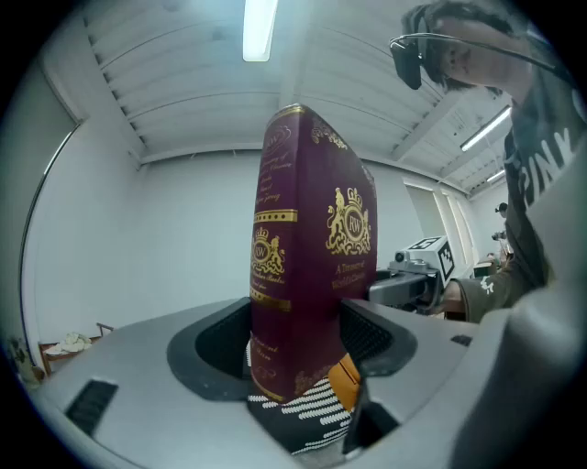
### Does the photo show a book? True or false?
true

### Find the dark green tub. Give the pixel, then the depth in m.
dark green tub not visible

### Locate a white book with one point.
white book not found

